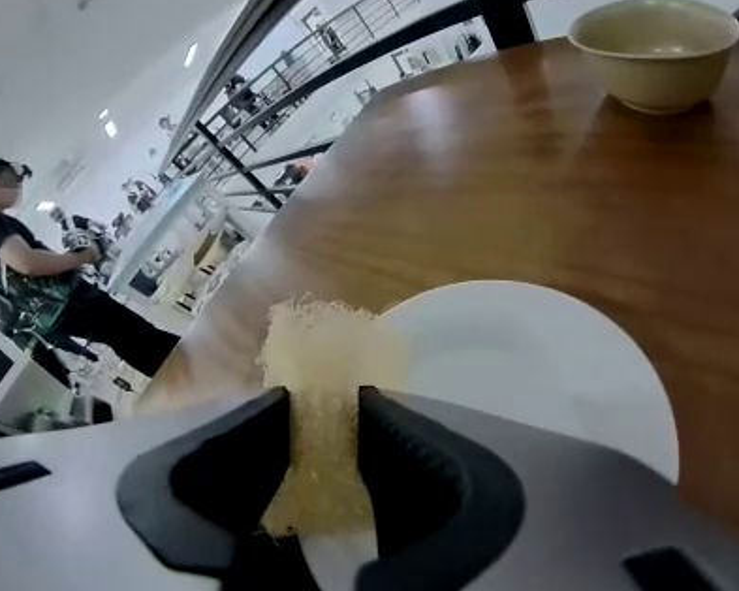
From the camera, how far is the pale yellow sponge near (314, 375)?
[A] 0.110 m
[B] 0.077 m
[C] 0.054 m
[A]
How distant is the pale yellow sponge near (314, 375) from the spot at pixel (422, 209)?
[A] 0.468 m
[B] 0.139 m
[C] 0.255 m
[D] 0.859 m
[B]
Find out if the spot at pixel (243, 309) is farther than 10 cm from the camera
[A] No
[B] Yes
[B]
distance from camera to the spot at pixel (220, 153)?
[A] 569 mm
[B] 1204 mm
[B]
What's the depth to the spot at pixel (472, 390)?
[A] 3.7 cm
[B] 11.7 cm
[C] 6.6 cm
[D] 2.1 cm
[B]
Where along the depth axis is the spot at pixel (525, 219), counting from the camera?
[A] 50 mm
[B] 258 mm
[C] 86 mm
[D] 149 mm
[D]
